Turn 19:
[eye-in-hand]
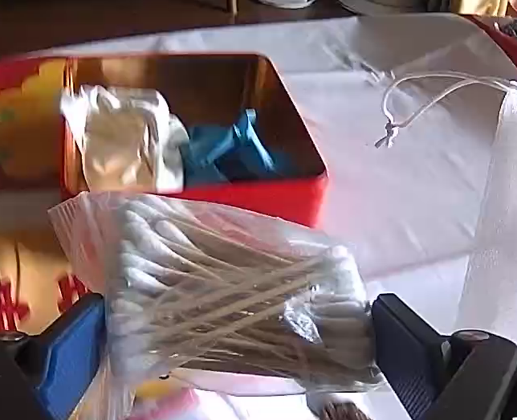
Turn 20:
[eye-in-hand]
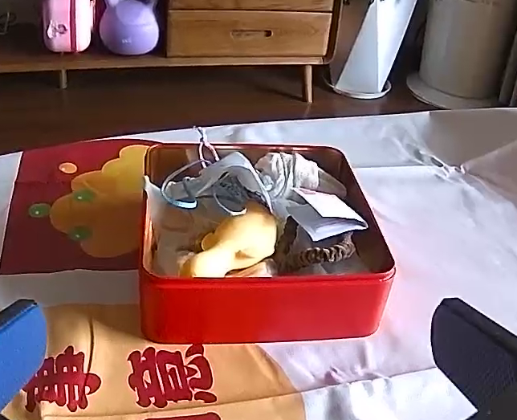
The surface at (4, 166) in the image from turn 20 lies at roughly 586 millimeters from the camera.
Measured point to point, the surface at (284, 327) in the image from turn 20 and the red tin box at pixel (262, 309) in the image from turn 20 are 27 millimeters apart.
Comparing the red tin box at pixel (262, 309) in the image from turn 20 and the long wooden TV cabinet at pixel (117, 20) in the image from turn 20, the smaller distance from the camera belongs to the red tin box.
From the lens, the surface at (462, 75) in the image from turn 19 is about 629 millimeters away.
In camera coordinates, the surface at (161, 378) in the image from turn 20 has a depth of 399 millimeters.
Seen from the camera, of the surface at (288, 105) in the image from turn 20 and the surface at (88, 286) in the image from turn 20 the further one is the surface at (288, 105) in the image from turn 20.
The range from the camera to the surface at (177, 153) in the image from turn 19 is 448 millimeters.
